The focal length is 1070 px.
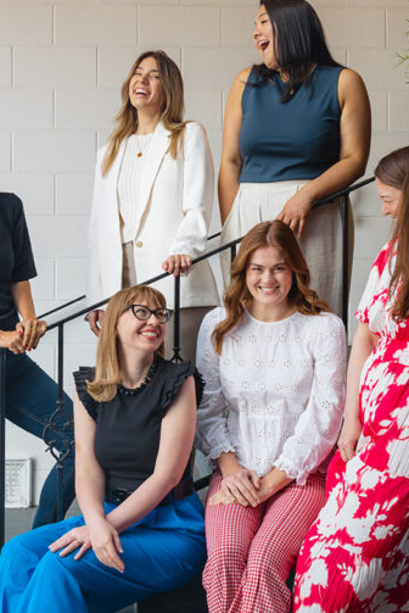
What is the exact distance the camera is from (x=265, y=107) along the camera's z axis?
328 cm

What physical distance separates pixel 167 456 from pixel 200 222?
29.1 inches

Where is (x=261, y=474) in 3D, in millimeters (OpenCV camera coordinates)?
(158, 468, 3039)

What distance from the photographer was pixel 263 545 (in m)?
2.80

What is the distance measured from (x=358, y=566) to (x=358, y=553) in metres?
0.03

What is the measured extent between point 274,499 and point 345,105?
1.18 m

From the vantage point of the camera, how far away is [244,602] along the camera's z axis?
8.99 feet

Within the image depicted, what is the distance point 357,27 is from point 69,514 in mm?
2413

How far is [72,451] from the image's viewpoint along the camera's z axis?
3.41 metres

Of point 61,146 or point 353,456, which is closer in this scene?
point 353,456

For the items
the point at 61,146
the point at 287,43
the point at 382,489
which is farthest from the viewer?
the point at 61,146

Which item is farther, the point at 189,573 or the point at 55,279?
the point at 55,279

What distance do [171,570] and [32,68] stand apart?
2516mm

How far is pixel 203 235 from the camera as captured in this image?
328 cm

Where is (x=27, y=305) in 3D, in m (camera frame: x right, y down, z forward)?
(-0.59, -0.01, 3.58)

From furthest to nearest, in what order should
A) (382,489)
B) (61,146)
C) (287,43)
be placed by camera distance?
(61,146) > (287,43) > (382,489)

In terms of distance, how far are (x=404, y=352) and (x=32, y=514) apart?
2.30 m

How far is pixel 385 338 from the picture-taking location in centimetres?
281

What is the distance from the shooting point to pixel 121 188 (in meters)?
3.38

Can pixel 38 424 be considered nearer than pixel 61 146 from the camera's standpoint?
Yes

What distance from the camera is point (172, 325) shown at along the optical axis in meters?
3.47

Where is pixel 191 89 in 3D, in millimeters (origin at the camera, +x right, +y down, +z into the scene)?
(-57, -958, 4703)

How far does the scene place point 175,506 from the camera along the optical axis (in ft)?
10.2
